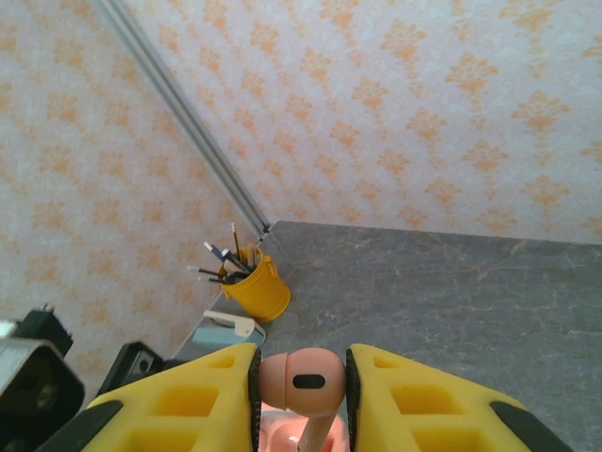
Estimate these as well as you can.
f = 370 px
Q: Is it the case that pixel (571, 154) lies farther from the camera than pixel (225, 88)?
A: No
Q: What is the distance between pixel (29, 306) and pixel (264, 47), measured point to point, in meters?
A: 0.580 meters
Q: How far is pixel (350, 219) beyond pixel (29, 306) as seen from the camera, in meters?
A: 0.178 meters
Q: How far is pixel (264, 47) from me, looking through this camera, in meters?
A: 0.584 meters
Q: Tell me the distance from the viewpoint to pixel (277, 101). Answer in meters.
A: 0.654 meters
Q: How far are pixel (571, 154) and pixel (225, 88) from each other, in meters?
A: 0.570 meters
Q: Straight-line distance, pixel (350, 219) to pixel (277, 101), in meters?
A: 0.290 meters
